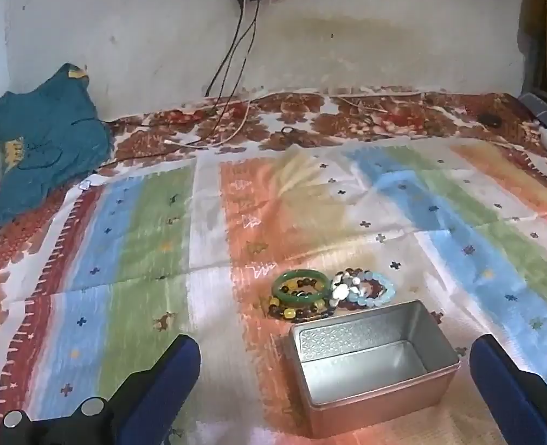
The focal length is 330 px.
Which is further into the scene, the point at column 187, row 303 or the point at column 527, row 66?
the point at column 527, row 66
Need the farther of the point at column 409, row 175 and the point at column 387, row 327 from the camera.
the point at column 409, row 175
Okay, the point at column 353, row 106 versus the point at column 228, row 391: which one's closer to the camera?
the point at column 228, row 391
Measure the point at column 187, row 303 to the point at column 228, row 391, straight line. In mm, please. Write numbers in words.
one hundred forty millimetres
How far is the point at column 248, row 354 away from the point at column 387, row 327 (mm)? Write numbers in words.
one hundred fifty-three millimetres
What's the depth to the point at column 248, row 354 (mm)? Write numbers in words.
three hundred forty-two millimetres
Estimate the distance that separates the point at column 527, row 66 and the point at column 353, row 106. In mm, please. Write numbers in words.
nine hundred twenty-one millimetres
